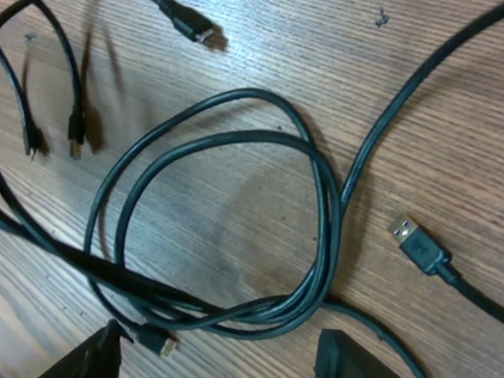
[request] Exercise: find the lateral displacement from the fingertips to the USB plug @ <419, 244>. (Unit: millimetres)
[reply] right by 92
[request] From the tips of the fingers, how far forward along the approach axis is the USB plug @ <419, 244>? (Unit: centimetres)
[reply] 8.7
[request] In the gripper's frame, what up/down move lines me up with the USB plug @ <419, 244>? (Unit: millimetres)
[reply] down by 22
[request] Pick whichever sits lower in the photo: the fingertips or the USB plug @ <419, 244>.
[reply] the fingertips
